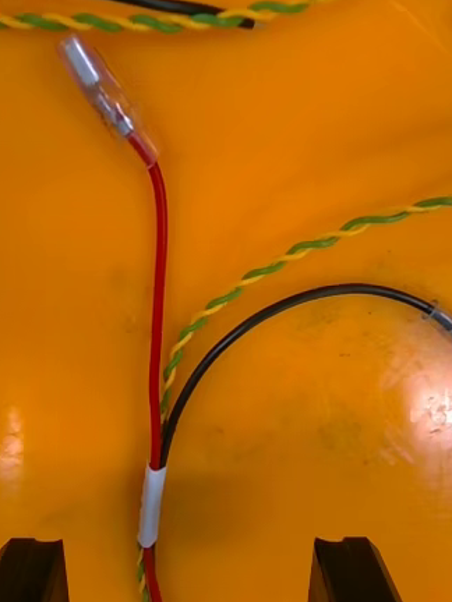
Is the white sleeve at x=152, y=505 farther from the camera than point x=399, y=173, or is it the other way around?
The white sleeve at x=152, y=505.
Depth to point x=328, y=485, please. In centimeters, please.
12.9 centimeters.
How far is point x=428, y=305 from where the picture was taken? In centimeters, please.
11.0 centimeters.
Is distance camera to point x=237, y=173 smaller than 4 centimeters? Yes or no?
No.
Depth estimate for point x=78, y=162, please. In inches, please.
3.6 inches.
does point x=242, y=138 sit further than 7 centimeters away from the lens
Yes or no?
Yes.
